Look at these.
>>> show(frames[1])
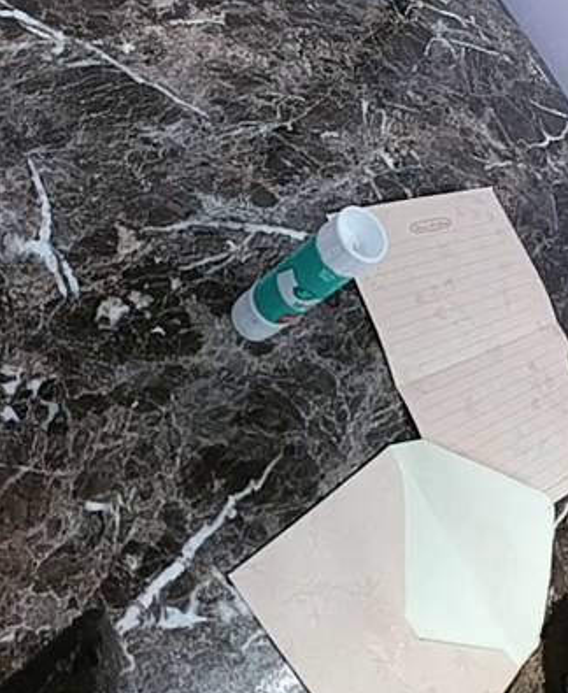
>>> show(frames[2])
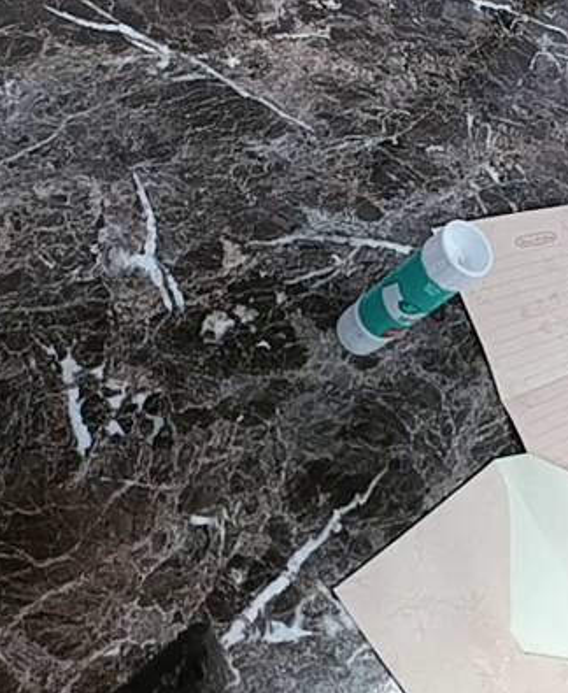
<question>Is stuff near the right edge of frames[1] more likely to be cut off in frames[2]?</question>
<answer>yes</answer>
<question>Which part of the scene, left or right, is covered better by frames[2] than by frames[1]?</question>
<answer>left</answer>
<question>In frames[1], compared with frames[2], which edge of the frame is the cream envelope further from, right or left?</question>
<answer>right</answer>
